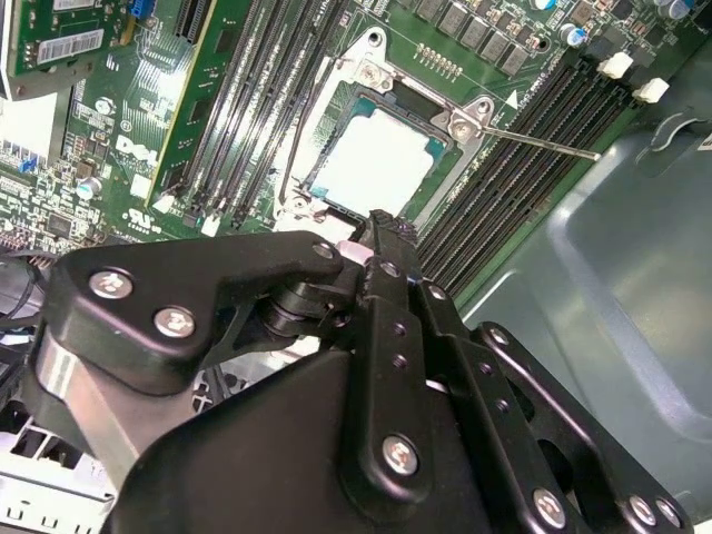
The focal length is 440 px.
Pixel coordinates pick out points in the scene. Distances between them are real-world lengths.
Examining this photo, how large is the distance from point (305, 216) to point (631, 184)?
0.491 ft

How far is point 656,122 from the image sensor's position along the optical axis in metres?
0.187

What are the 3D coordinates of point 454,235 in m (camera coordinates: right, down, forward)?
(0.052, -0.015, 0.229)

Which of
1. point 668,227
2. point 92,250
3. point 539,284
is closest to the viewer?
point 92,250

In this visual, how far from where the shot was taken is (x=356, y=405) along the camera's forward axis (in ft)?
0.231

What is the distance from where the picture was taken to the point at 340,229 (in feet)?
0.746

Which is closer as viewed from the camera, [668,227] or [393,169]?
[668,227]

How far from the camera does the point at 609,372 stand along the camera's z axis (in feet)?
0.526

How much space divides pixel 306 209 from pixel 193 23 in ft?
0.302

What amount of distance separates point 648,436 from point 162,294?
0.150 meters

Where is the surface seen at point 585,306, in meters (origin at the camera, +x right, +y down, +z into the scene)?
(0.097, 0.017, 0.183)

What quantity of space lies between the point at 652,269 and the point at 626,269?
0.011 meters

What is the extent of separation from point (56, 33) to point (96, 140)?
0.083 metres

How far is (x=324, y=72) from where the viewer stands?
0.614 ft

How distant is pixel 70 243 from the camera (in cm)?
24.1

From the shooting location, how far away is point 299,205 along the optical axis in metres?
0.219

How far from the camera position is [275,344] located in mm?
106

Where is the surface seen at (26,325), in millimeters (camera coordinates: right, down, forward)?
(-186, 34, 248)

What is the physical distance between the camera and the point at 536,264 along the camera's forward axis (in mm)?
221

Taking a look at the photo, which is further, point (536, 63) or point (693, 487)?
point (536, 63)

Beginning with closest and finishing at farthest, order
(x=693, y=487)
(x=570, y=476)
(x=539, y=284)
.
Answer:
1. (x=570, y=476)
2. (x=693, y=487)
3. (x=539, y=284)

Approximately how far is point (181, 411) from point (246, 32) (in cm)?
16.1

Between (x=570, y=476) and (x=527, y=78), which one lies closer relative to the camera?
(x=570, y=476)
